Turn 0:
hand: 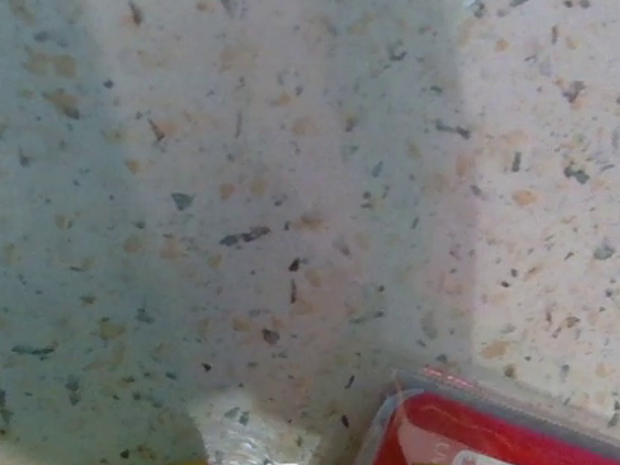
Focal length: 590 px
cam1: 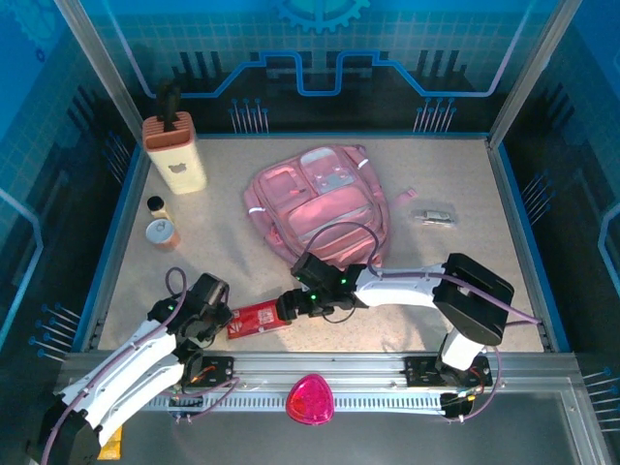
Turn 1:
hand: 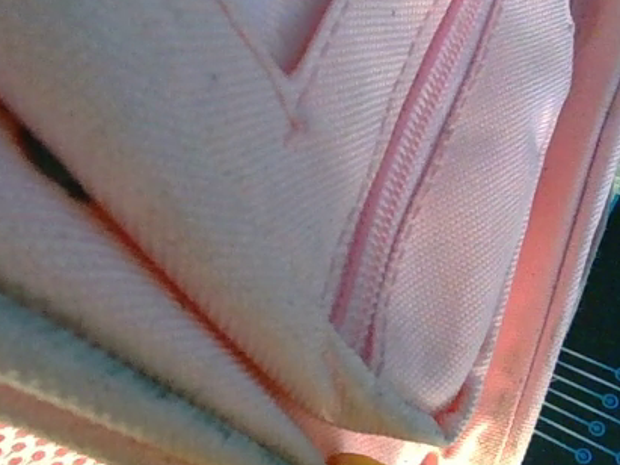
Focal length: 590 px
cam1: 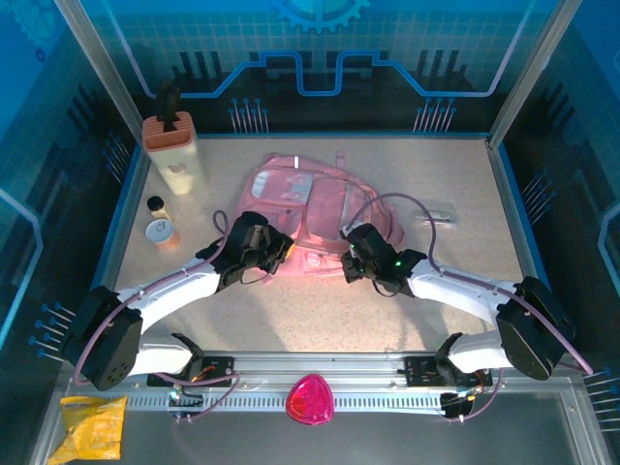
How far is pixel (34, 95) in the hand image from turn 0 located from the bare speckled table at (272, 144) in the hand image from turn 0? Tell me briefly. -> roughly 3.2 cm
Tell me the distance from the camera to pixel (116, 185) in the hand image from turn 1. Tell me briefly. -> Around 6.3 cm.
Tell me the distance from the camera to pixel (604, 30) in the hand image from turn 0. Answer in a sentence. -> I'd say 9.4 cm.
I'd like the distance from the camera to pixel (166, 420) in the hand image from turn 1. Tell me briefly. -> 6.1 cm from the camera.
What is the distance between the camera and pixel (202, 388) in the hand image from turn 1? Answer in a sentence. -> That's 6.5 cm.
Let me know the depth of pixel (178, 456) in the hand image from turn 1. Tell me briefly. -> About 6.2 cm from the camera.
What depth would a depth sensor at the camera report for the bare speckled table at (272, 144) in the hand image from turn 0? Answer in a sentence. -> The bare speckled table at (272, 144) in the hand image from turn 0 sits about 8.4 cm away.
